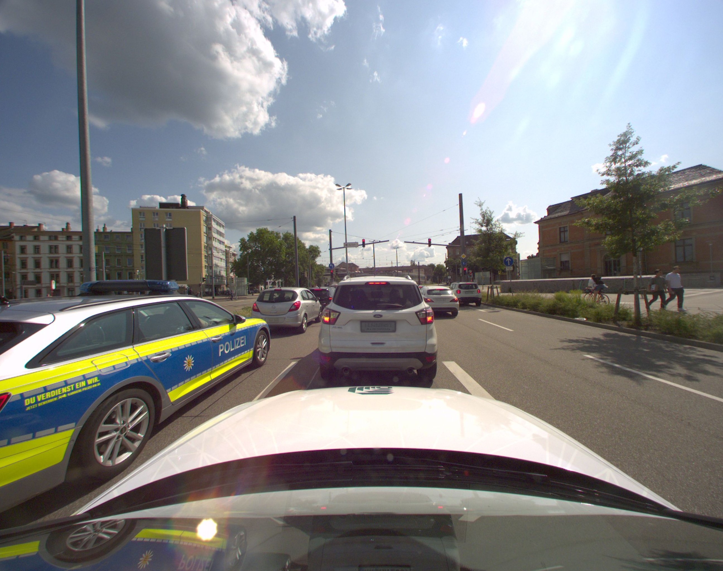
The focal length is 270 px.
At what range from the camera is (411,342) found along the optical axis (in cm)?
364

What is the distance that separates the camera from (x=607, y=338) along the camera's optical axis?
714 cm

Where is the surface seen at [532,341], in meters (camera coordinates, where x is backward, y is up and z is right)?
(-7.03, -1.48, 4.32)

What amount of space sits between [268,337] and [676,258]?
151 feet

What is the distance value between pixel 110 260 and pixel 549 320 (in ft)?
297

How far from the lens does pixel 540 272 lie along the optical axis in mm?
36405

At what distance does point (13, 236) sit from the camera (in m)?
64.5

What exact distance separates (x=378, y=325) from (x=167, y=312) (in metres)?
2.74

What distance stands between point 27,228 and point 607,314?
110679 mm

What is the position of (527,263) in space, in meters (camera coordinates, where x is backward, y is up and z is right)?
(-38.17, 2.78, 22.77)

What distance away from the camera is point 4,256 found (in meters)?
62.3

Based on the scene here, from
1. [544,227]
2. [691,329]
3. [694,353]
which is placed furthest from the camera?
[544,227]

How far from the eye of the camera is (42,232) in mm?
63503

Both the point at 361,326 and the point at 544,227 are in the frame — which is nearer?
the point at 361,326

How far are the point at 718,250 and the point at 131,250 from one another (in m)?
104

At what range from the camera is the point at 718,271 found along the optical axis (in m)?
28.4

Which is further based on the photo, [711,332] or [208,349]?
[711,332]

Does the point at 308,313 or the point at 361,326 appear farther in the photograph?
the point at 308,313

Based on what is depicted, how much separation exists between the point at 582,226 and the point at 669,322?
3894 millimetres

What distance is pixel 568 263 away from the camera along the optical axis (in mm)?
41981

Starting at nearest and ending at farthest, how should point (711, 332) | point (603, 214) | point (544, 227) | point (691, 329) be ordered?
point (711, 332) → point (691, 329) → point (603, 214) → point (544, 227)

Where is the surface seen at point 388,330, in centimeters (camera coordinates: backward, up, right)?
(-364, -62, 29)

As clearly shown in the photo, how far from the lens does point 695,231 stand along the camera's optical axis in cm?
2982
